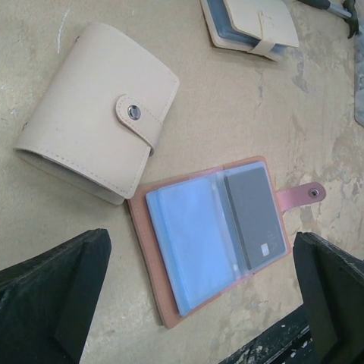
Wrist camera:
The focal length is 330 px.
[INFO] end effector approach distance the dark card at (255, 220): 9.7cm.
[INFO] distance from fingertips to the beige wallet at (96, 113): 11.0cm.
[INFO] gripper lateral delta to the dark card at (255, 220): Right 4.3cm.
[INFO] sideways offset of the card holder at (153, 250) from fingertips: Left 3.9cm.
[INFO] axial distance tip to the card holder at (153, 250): 4.1cm.
